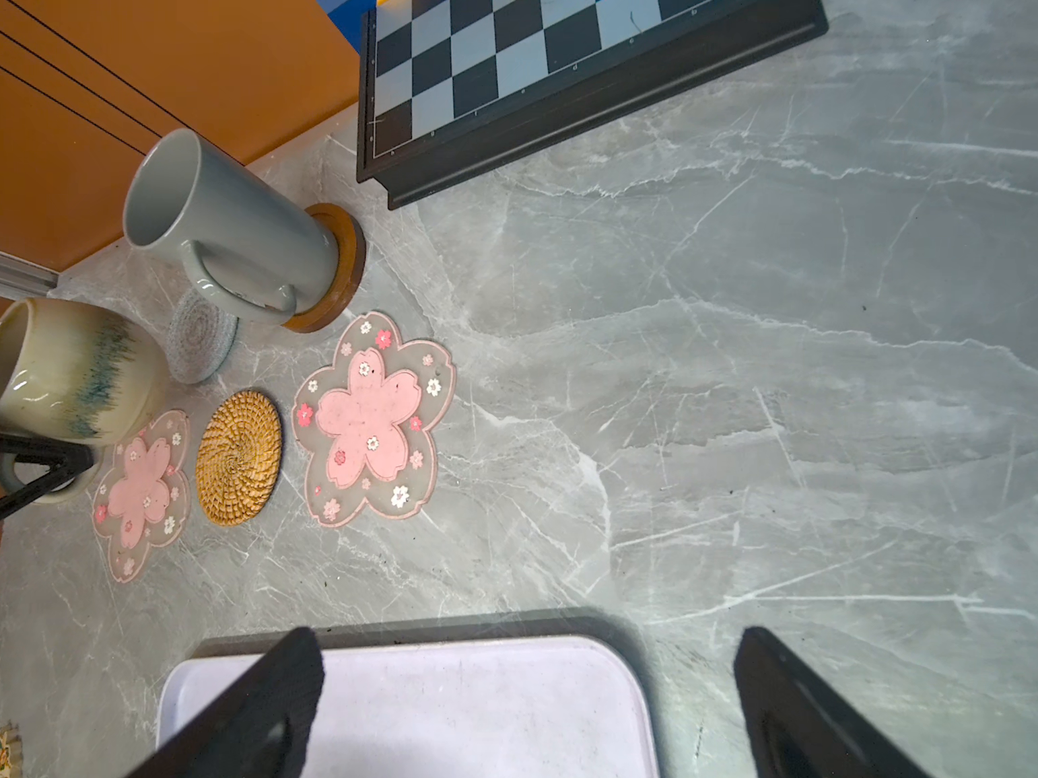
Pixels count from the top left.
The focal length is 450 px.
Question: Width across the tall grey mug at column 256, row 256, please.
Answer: 0.086 m

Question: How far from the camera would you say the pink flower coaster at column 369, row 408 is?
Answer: 0.343 m

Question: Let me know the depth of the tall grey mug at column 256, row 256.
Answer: 0.319 m

